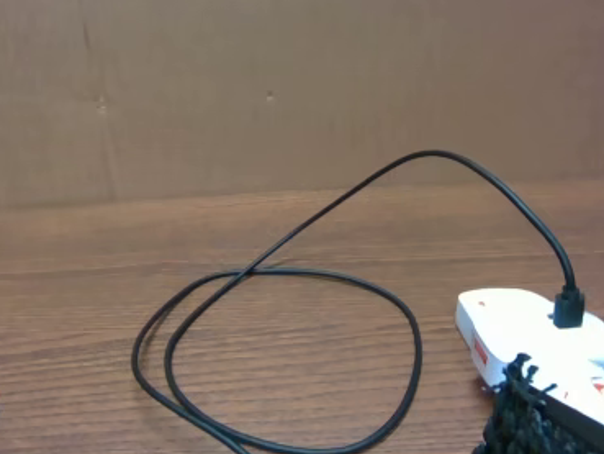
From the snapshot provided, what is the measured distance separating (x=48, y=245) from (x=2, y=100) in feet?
0.600

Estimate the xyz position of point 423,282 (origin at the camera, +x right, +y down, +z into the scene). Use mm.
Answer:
(100, 47, 466)

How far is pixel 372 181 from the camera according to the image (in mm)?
623

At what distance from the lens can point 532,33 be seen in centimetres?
58.4

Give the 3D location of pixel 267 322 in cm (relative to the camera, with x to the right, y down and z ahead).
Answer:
(-2.8, 7.4, 41.8)

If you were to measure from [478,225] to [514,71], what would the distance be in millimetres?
182

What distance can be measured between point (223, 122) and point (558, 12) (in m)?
0.369

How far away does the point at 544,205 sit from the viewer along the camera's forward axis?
1.933 ft

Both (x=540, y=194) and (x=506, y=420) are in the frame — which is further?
(x=540, y=194)

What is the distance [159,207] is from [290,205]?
6.02 inches

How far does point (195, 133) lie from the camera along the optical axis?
60.4 cm

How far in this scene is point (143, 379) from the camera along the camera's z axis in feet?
1.165

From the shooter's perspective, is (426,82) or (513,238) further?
(426,82)

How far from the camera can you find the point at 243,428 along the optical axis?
1.069 feet

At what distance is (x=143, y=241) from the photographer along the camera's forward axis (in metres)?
0.535

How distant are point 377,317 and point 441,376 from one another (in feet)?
0.239

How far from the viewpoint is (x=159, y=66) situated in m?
0.568

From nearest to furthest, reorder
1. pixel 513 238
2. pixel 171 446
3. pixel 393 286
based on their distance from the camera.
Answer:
1. pixel 171 446
2. pixel 393 286
3. pixel 513 238

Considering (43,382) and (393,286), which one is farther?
(393,286)

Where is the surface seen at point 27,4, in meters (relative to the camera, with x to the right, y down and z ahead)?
(-0.293, -0.238, 0.526)

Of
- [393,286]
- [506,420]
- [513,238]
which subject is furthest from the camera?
[513,238]

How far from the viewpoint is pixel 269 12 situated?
55.2 cm

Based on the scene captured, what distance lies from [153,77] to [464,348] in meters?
0.416
